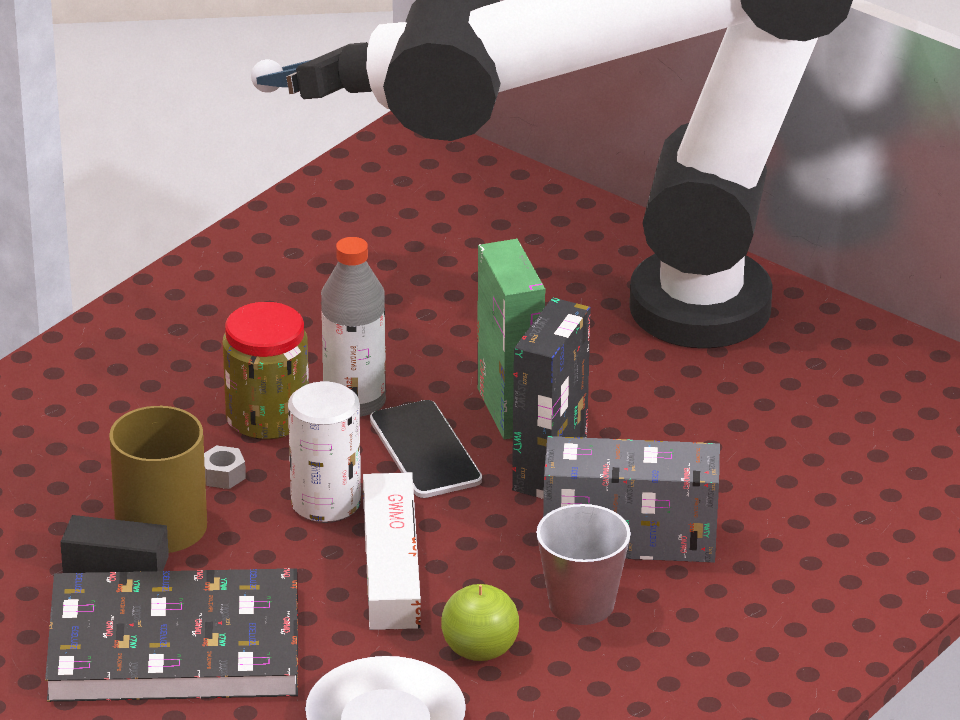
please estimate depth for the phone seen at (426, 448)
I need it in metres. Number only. 3.68
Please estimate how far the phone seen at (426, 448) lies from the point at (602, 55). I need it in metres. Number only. 0.41
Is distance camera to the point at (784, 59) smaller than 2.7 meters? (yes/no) no
